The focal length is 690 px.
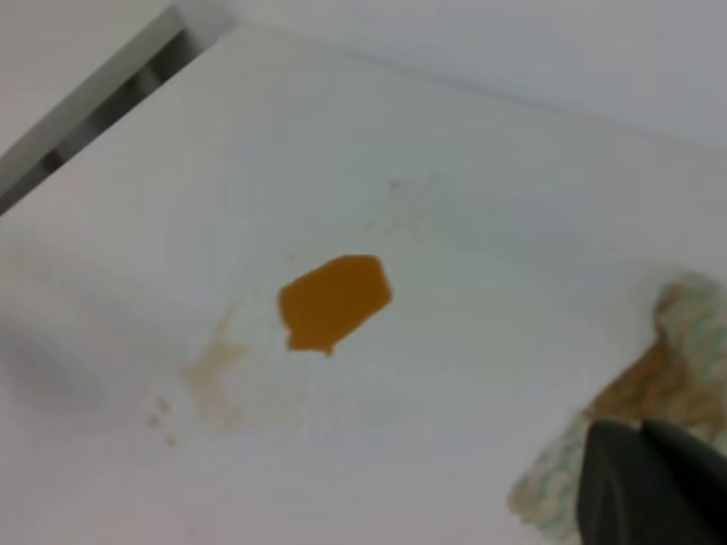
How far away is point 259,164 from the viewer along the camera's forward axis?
0.58 m

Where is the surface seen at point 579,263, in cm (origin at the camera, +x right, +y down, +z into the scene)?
(15.1, -1.9, 45.8)

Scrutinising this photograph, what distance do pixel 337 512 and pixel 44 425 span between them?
214 mm

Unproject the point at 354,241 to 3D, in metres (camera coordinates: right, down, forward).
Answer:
(0.003, -0.039, 0.516)

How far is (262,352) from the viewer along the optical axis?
0.47m

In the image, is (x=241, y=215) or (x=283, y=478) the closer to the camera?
(x=283, y=478)

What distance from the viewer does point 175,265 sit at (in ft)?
1.75

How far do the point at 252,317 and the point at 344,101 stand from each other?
225mm

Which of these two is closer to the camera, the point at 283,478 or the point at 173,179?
the point at 283,478

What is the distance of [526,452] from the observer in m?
0.38

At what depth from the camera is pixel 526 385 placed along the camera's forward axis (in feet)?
1.34

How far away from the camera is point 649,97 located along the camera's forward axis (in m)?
0.50

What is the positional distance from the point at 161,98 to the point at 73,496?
380 mm

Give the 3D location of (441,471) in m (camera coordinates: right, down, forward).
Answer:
(0.051, 0.101, 0.389)

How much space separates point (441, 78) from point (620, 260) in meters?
0.24

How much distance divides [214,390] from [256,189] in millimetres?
187

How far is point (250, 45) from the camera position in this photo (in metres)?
0.67

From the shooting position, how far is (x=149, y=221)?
561 mm

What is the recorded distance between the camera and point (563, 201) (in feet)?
1.63

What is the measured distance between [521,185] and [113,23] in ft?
1.55
